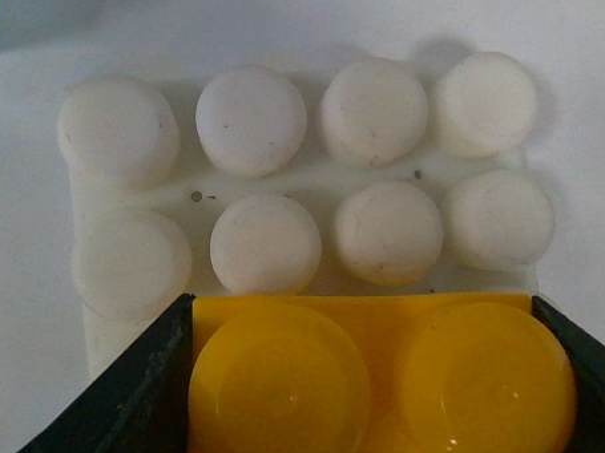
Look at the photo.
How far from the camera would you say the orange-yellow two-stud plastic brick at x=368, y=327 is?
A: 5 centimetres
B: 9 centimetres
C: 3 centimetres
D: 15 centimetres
B
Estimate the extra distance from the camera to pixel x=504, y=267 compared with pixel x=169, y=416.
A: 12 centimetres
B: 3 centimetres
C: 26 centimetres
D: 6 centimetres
D
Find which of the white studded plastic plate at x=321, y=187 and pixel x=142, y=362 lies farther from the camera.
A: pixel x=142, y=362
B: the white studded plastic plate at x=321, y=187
B
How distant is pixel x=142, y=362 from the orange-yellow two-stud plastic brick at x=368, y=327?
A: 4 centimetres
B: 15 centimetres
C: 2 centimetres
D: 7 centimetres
A
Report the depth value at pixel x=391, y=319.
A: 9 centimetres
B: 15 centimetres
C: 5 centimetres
A
